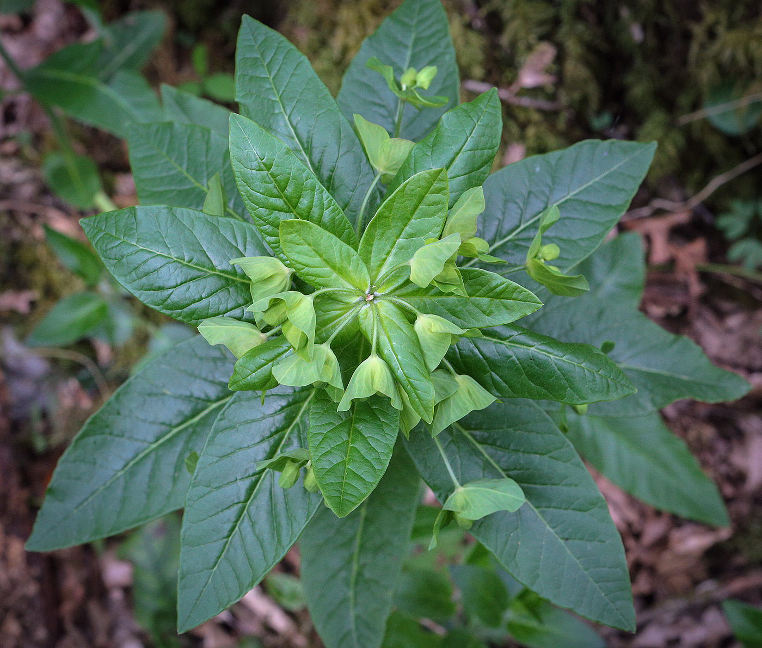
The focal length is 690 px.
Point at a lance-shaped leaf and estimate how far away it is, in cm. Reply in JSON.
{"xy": [241, 504], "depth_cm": 23.5}
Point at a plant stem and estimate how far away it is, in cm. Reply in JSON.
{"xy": [366, 203], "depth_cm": 23.8}
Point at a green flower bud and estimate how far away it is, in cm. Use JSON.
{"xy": [232, 334], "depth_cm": 21.2}
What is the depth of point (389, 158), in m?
0.234
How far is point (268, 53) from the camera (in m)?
0.247
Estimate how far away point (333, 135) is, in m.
0.247
